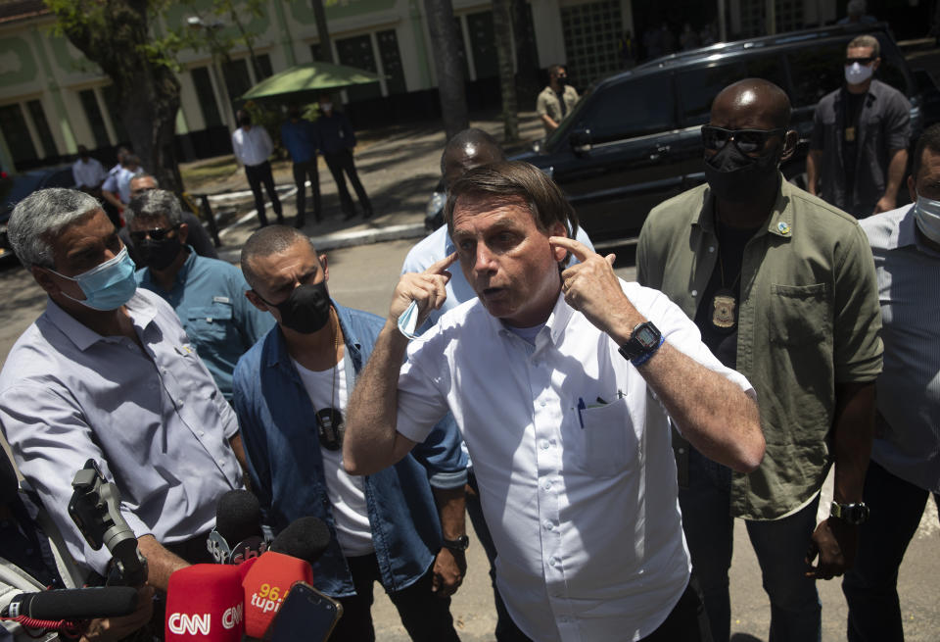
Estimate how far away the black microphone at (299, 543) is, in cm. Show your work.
Opposite edges: (279, 533), (327, 548)
Actual size across the view ≈ 11.9 cm
Size in pixels = √((327 - 279)² + (548 - 533)²) = 50 px
Focal length ≈ 690 px
Distance = focal length · actual size / size in pixels = 690 · 11.9 / 50 = 164.2 cm
